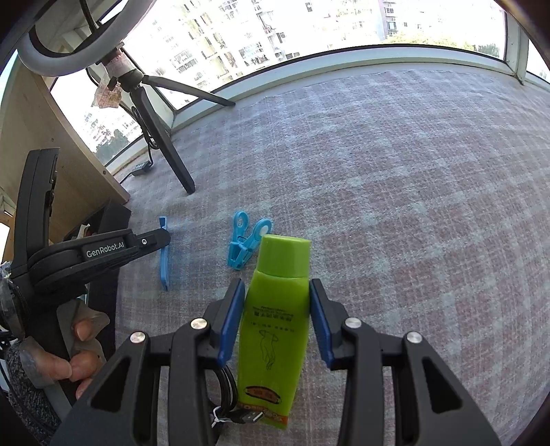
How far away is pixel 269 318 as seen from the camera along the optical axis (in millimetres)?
103

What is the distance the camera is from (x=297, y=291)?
104 mm

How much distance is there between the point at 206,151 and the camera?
27.9cm

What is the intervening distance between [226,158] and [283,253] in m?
0.190

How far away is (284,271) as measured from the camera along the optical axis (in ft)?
0.351

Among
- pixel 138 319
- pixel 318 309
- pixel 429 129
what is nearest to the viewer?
pixel 318 309

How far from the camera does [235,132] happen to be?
274mm

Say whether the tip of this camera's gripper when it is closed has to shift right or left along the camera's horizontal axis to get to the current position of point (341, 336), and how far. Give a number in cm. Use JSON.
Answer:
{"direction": "right", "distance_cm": 2.5}

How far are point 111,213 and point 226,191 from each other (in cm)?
20.5

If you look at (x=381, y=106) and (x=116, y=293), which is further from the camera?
(x=116, y=293)

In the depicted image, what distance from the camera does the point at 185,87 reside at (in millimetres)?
231

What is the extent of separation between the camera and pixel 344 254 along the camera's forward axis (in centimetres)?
15.7

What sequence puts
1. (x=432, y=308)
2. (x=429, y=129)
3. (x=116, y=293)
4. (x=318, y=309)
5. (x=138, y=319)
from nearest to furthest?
(x=318, y=309), (x=432, y=308), (x=429, y=129), (x=138, y=319), (x=116, y=293)

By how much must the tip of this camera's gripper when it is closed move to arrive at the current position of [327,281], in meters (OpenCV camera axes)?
(0.038, 0.003, 0.024)

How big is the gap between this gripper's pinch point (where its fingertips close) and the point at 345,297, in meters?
0.054

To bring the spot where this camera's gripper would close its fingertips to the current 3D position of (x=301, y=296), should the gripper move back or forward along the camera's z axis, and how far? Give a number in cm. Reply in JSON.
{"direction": "back", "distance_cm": 2.5}

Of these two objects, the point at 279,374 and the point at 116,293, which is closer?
the point at 279,374

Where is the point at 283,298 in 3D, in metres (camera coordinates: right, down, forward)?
(0.004, 0.035, 0.104)

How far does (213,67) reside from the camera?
11.00 inches

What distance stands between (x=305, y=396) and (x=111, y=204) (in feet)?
1.162

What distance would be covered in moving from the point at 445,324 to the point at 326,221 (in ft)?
0.430

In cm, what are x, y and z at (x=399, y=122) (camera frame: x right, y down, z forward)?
(14.1, -12.0, 18.7)

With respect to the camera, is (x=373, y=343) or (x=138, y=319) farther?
(x=138, y=319)

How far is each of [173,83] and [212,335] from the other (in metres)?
0.303

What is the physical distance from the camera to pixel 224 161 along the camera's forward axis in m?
0.253

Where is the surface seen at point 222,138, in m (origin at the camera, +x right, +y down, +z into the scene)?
(-0.077, -0.131, 0.280)
